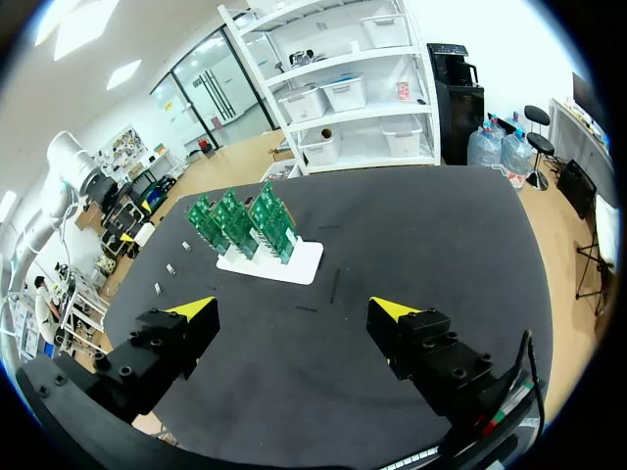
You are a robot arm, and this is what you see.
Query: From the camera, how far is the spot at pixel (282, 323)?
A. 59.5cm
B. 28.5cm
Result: B. 28.5cm
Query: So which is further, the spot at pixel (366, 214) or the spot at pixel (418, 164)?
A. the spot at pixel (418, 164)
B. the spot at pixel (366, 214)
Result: A. the spot at pixel (418, 164)
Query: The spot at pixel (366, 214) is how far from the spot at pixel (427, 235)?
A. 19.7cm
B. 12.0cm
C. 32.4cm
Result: B. 12.0cm
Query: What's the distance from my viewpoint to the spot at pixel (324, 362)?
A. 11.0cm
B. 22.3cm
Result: B. 22.3cm
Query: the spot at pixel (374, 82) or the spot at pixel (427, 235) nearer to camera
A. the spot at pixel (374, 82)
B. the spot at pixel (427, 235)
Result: B. the spot at pixel (427, 235)
